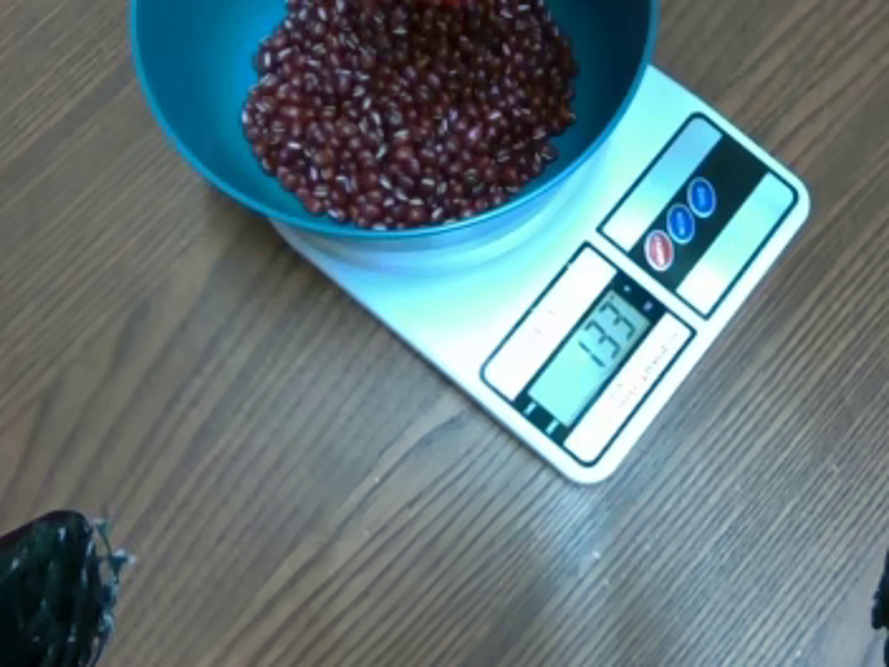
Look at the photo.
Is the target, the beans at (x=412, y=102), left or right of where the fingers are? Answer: left
